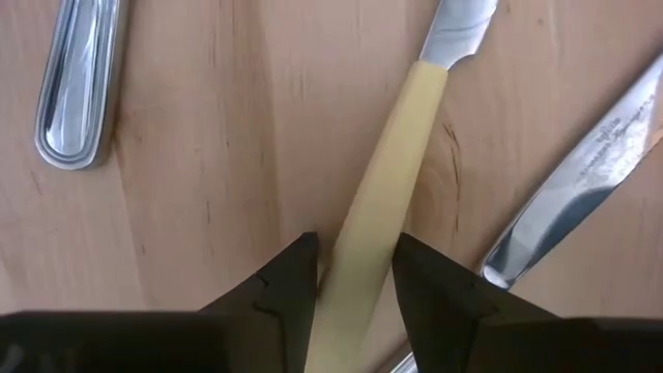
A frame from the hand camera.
The small yellow-handled knife @ (388, 165) is how far from the camera in inches?

around 3.5 inches

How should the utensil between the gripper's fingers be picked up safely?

By its handle, not the blade.

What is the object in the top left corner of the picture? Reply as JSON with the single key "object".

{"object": "silver metal utensil handle"}

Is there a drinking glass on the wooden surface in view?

No, there is no drinking glass in view.

distance from the small yellow-handled knife @ (388, 165) to pixel (420, 332) in inches?

around 1.7 inches

